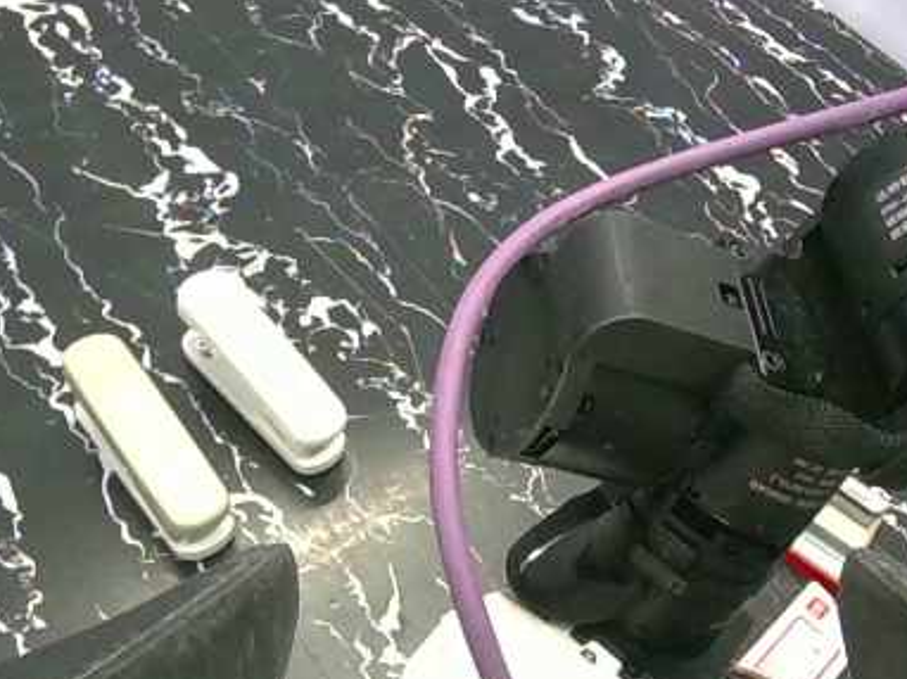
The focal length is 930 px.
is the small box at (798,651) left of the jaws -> No
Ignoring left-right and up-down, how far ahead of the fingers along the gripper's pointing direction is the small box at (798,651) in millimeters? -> ~135 mm
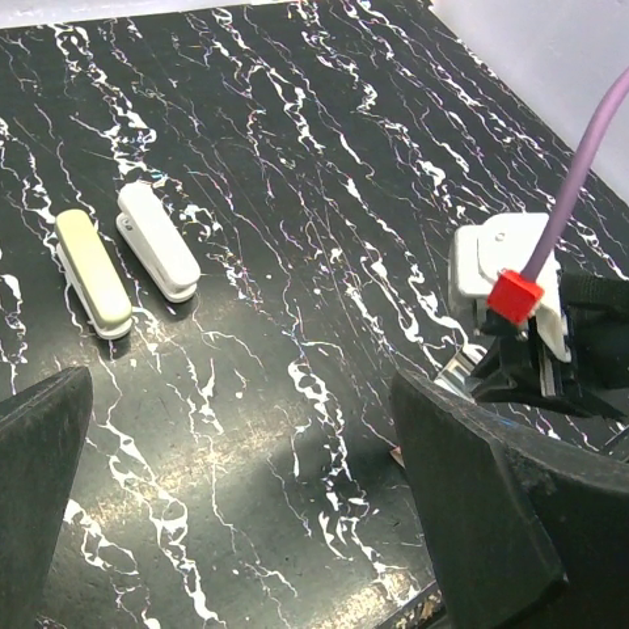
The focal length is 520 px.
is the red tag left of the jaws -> No
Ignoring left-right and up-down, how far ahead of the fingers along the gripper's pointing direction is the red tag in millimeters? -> ~66 mm
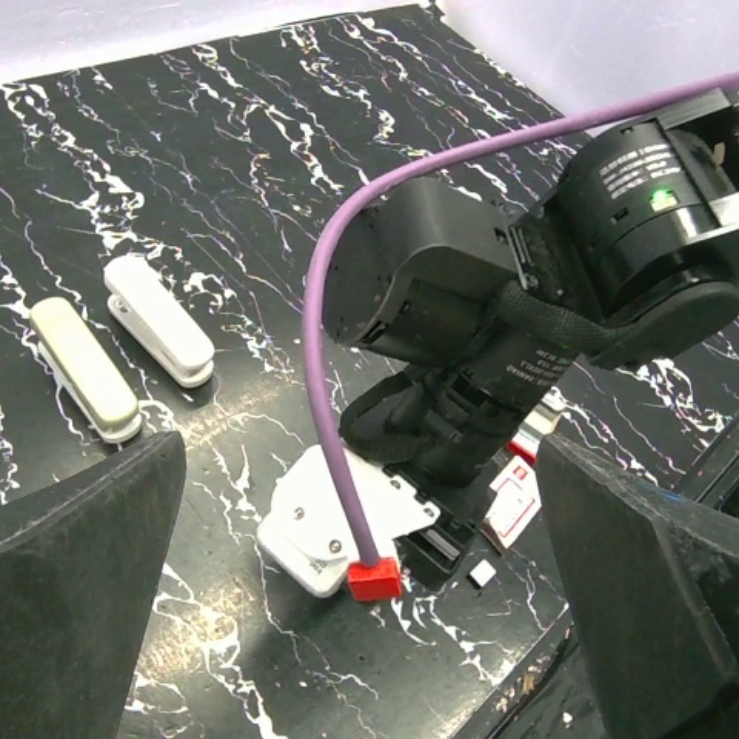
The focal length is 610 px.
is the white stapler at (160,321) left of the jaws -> Yes
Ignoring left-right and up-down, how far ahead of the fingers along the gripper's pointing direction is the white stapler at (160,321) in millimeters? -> ~225 mm
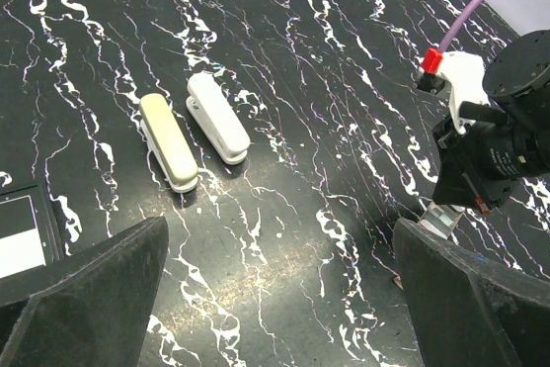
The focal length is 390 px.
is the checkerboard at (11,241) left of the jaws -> Yes
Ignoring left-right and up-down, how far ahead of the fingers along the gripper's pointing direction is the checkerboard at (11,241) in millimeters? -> ~93 mm
